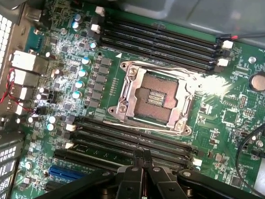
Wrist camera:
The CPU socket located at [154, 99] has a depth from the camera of 21.1 cm.
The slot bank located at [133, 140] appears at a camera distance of 20.8 cm.
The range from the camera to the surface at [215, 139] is 21.1 cm.
